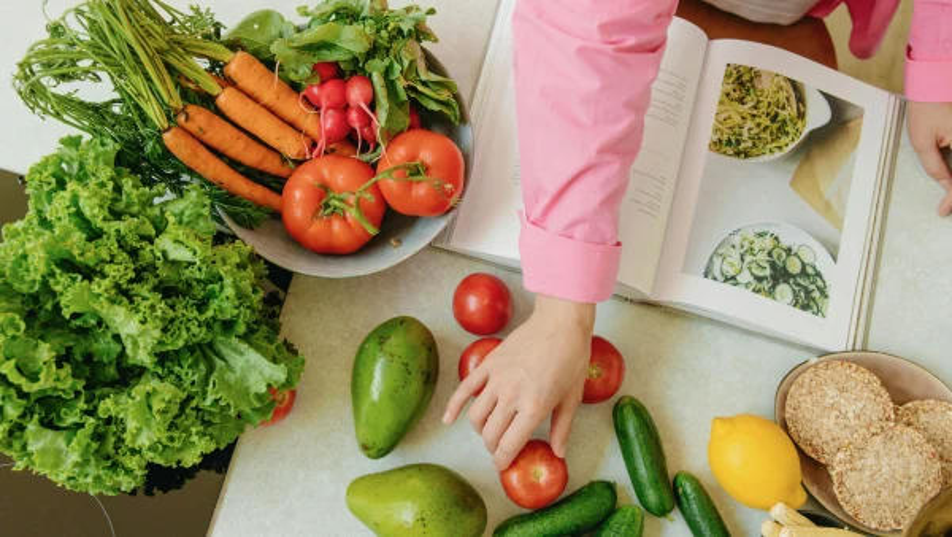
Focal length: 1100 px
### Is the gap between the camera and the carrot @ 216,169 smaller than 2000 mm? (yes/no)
Yes.

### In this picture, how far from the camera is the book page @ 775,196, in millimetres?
1167 mm.

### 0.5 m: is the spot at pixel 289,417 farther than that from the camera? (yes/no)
Yes.

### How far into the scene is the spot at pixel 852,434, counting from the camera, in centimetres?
104.2 cm.

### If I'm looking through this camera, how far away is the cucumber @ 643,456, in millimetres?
1059 mm.

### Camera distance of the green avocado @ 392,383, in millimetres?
1030 mm.

